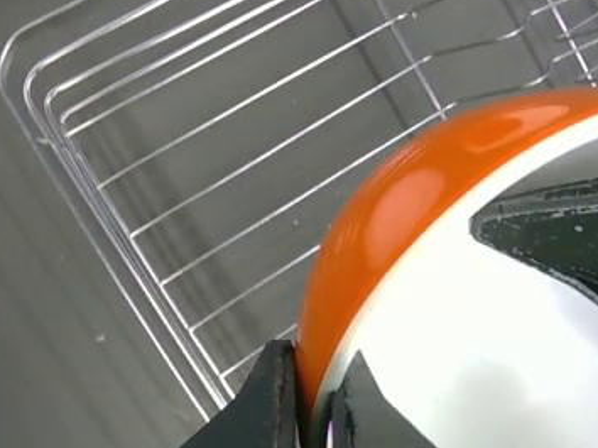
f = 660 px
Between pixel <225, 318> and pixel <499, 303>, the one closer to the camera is pixel <499, 303>.
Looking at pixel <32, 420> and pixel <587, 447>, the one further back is pixel <32, 420>.
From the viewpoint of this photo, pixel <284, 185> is 15.7 in away.
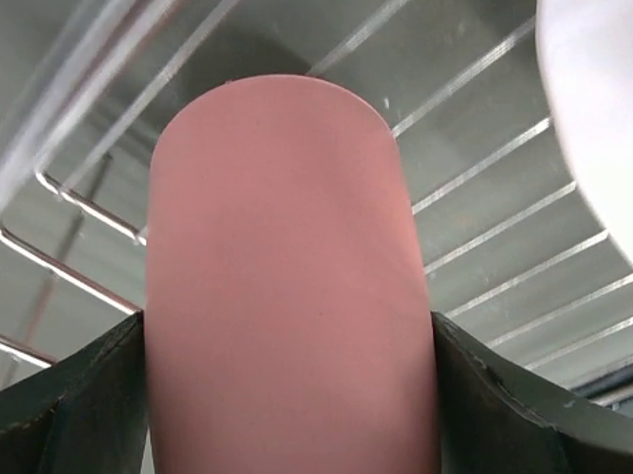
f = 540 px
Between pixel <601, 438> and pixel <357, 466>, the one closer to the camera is pixel <601, 438>.
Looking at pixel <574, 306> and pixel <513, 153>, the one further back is pixel <574, 306>.
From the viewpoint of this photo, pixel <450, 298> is 10.3 in away.
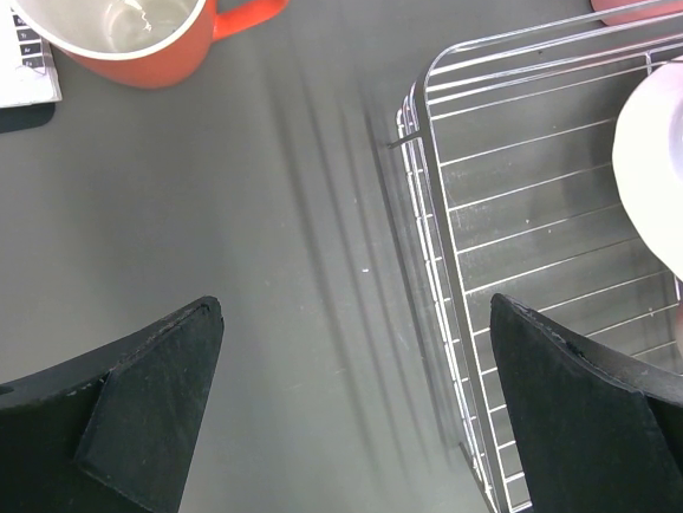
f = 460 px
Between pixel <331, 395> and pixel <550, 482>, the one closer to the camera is pixel <550, 482>.
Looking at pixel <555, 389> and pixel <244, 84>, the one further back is pixel <244, 84>.
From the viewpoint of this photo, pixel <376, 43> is 12.0 in away.
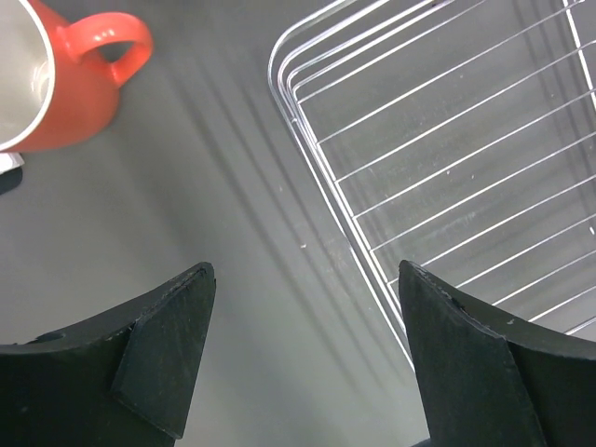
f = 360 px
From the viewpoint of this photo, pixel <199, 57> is 10.2 in away.
